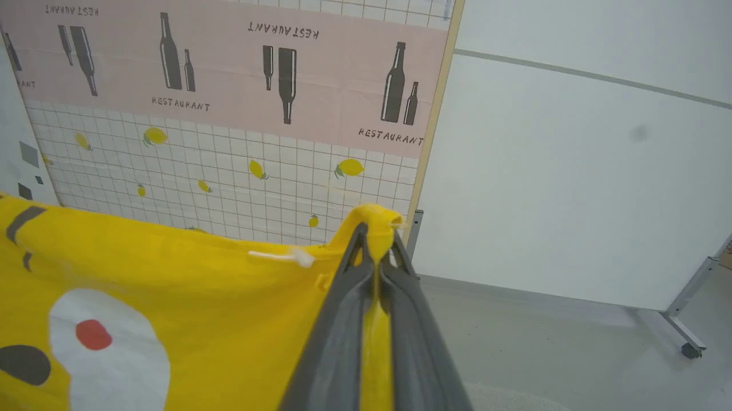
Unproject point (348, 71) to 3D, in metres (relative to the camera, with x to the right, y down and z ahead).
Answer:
(-0.039, -0.317, 0.672)

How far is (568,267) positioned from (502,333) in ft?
1.134

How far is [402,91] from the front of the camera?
2.220 ft

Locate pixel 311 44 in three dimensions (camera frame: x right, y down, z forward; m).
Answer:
(-0.125, -0.373, 0.654)

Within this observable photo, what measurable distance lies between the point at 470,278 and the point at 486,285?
0.278 ft

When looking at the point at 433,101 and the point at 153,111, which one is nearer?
the point at 433,101

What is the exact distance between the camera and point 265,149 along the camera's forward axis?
785 millimetres

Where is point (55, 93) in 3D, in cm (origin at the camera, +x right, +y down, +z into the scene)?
(-91.5, -32.7, 78.2)

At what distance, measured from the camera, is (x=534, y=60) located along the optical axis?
2.482ft

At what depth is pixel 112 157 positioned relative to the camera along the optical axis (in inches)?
33.80

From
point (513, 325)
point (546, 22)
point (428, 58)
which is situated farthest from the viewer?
point (513, 325)

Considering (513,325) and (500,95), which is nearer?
(500,95)

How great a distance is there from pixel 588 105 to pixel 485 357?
2.748 feet

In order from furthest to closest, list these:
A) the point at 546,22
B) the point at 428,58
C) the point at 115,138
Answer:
1. the point at 115,138
2. the point at 546,22
3. the point at 428,58

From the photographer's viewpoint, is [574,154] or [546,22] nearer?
[546,22]

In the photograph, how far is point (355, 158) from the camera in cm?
76.5

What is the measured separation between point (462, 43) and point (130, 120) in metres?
0.965

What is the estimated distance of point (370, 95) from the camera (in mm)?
688

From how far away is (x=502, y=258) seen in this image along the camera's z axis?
1046mm

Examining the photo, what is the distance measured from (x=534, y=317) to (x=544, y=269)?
0.206 metres

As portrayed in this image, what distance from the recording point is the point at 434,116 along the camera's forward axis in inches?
27.30

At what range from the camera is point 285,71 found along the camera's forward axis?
687 millimetres

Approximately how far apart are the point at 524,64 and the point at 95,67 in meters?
1.178
